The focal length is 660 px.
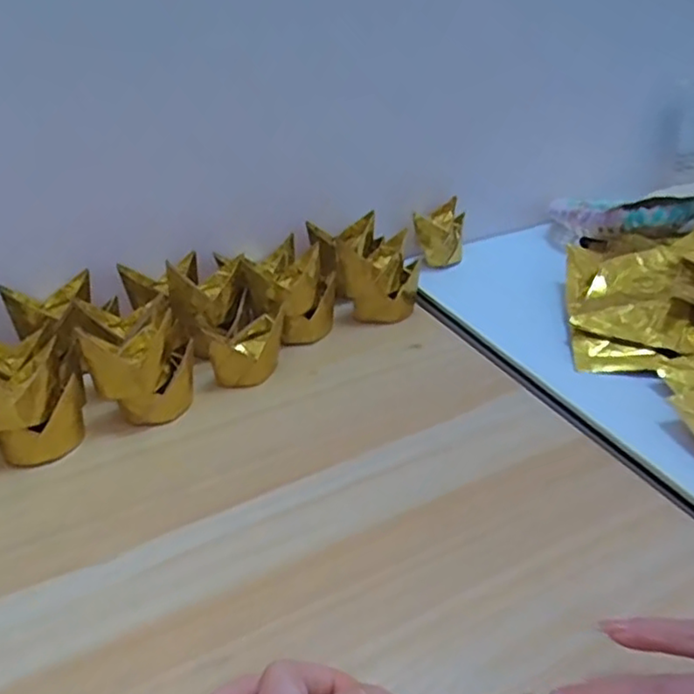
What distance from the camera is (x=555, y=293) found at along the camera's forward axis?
53.7 centimetres

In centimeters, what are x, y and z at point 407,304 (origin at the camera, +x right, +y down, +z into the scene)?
(4.9, -3.4, 53.2)

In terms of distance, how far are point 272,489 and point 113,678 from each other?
4.92 inches

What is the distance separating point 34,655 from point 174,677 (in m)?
0.07

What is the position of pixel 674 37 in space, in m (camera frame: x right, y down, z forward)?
(0.234, -0.221, 0.473)

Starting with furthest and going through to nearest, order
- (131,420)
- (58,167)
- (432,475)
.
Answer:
(58,167) > (131,420) > (432,475)

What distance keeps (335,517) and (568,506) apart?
0.13 meters

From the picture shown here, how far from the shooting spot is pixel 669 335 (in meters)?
0.45

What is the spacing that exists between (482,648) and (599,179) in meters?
0.61

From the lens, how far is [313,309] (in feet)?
1.62

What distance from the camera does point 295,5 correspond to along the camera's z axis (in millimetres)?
715

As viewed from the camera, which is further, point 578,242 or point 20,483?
point 578,242

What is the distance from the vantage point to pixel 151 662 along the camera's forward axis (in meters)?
0.29

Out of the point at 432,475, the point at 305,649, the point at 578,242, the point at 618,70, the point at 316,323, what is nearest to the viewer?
the point at 305,649

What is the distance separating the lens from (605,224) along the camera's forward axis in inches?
22.50

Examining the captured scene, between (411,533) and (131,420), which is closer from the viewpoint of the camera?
(411,533)

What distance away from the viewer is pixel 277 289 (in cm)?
48.3

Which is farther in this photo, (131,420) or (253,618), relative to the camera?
(131,420)

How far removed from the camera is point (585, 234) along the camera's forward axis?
1.993 feet

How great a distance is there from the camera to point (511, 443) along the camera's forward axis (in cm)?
40.3

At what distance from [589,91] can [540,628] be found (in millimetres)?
501

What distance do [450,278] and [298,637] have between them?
0.35 metres

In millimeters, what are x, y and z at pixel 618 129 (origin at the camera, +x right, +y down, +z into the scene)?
(271, -217, 662)
